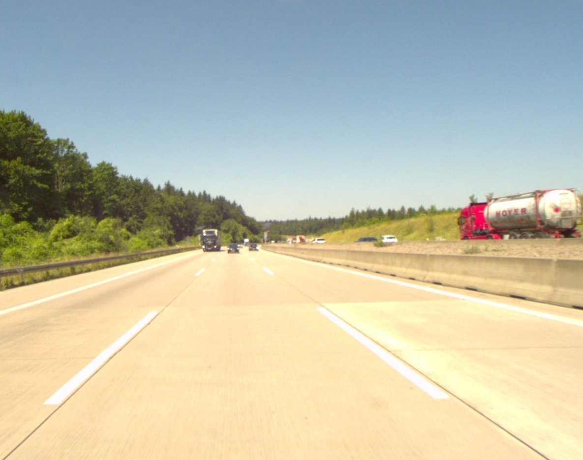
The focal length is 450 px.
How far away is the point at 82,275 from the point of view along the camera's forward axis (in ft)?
76.9

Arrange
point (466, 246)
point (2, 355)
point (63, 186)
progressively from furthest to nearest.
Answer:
point (63, 186) → point (466, 246) → point (2, 355)

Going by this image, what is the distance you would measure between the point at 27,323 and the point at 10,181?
1952 inches

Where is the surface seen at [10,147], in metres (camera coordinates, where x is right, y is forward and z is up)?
(-34.92, 51.04, 10.24)

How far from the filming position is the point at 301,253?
45576 mm

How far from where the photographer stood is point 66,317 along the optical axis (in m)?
9.98

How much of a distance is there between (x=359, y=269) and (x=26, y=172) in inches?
1680

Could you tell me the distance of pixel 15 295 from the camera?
14.2 metres

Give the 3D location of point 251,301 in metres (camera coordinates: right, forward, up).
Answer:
(-1.20, 12.17, -1.98)

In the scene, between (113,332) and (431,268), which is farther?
(431,268)

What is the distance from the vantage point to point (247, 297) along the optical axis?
12.9m

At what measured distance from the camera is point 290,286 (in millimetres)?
15899

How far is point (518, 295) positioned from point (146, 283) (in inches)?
526

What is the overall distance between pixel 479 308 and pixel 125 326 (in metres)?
7.69

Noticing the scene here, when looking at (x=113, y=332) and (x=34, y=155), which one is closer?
(x=113, y=332)

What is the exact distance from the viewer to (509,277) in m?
12.4

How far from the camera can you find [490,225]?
1555 inches

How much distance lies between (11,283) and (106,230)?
2749 centimetres

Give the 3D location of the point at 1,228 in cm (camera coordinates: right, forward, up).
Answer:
(-2078, 2908, 12)

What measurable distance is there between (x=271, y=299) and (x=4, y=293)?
10309 mm

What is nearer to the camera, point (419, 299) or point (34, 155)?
point (419, 299)

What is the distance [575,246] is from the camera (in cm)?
1527

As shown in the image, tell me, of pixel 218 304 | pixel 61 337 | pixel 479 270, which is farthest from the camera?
pixel 479 270
